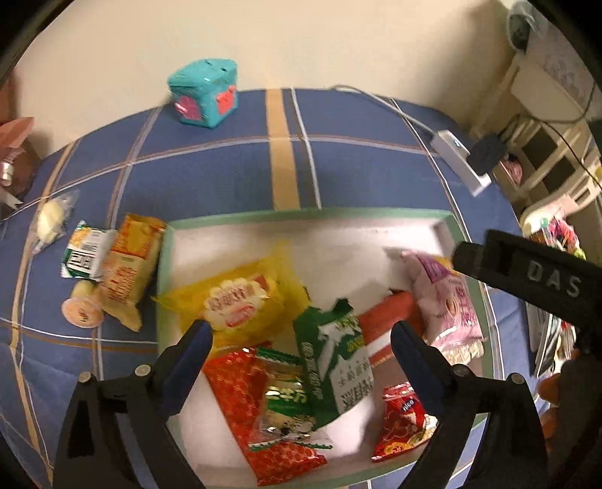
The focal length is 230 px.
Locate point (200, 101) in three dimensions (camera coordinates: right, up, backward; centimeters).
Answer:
(-12.4, 19.5, -22.0)

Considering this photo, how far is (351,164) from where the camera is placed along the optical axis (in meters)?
0.257

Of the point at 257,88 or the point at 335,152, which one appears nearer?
the point at 335,152

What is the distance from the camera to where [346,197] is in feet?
0.776

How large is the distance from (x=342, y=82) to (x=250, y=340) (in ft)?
1.403

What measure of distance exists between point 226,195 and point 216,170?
0.041 meters

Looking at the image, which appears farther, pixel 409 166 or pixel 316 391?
pixel 409 166

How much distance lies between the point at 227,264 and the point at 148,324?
92mm

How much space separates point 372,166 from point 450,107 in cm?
36.5

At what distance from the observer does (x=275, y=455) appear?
0.417 feet

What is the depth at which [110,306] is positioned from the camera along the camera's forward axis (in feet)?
0.482

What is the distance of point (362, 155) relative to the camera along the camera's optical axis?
10.48 inches

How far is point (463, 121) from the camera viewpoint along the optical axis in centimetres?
39.7

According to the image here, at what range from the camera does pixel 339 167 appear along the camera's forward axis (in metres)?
0.252

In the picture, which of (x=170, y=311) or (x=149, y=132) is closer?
(x=170, y=311)

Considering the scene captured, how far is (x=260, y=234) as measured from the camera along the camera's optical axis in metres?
0.207

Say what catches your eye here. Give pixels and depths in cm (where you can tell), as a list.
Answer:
- blue plaid tablecloth (226, 166): 23.6 cm
- clear-wrapped pale sweet (51, 222)
- orange biscuit packet (130, 271): 15.3 cm
- green-and-white packet (339, 361): 12.9 cm

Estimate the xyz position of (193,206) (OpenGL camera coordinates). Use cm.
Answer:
(-10.8, 5.3, -21.3)
